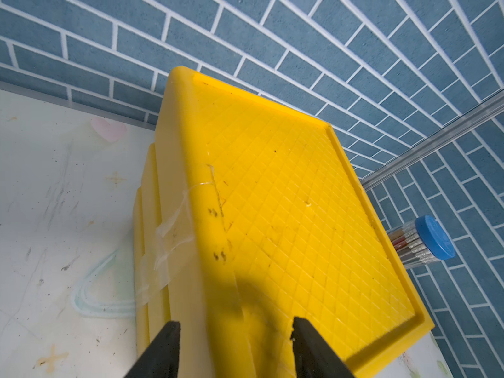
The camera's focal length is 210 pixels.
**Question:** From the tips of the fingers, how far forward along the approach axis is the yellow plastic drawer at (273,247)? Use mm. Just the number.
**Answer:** 38

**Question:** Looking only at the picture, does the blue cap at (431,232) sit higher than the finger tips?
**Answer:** yes

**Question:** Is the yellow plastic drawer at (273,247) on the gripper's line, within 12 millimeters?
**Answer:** no

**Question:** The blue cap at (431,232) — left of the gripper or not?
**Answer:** no

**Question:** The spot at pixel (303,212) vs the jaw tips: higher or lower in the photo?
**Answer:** higher

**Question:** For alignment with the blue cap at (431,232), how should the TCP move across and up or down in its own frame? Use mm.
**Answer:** right: 295, then down: 95

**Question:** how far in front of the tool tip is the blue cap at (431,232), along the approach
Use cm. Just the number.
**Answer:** 20.3

